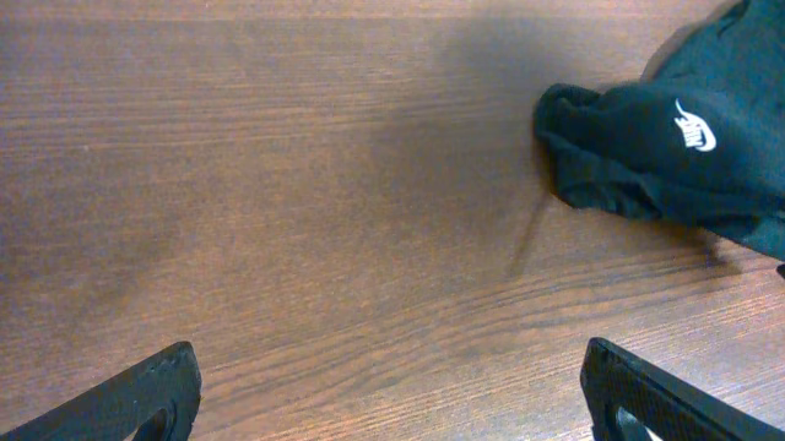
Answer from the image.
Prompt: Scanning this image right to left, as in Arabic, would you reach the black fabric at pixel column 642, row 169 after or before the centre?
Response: before

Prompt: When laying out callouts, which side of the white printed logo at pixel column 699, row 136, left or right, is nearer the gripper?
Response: left

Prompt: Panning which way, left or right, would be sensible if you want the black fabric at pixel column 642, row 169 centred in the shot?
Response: right

